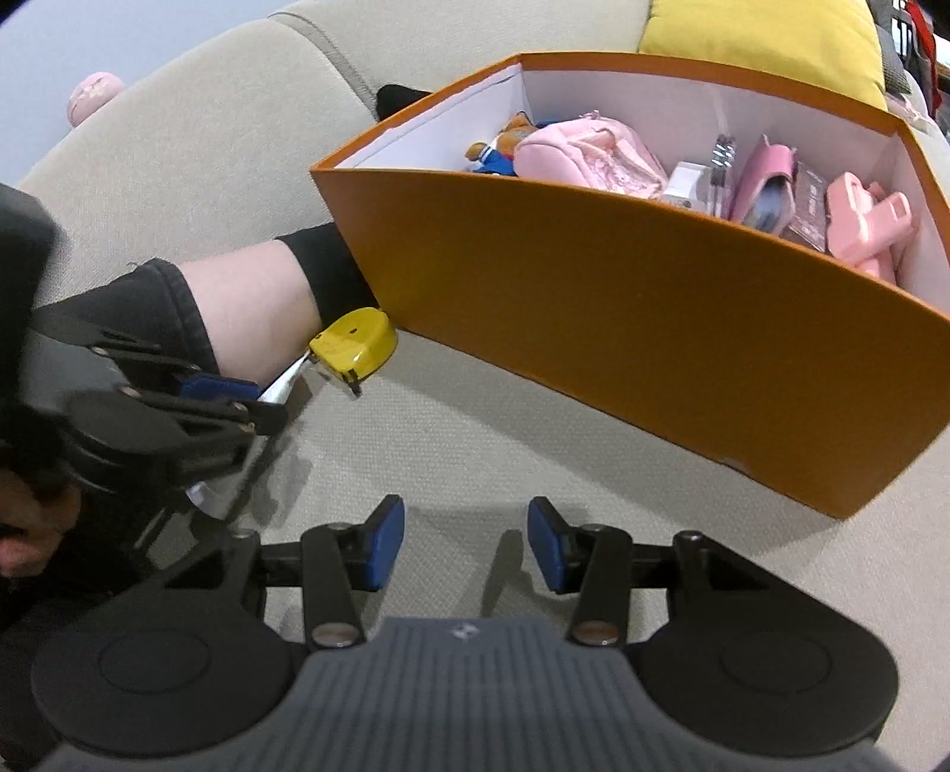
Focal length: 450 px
(1) If you number the objects in this photo along a horizontal line so that the tape measure gets a smaller number than the pink pouch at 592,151, do you start counting from the right or left?
Solution: Left.
(2) A scanner reads this picture one horizontal line at a time, beginning with the top line. Which of the tape measure or the pink pouch does it reach first?
Solution: The pink pouch.
(3) Does a tool sliding straight from the pink pouch to the tape measure move toward the image's right edge?
Solution: No.
(4) If you pan a magnifier downward starting at the photo's top edge, which of the tape measure or the pink pouch does it pass over first?
Solution: The pink pouch.
(5) If the orange box at 737,344 swapped spots with whatever lies at the centre of the frame, would the centre item head left or right?
Solution: Right.
(6) Turned upside down by a half turn, would the image show the orange box at 737,344 in its right half?
Solution: No.
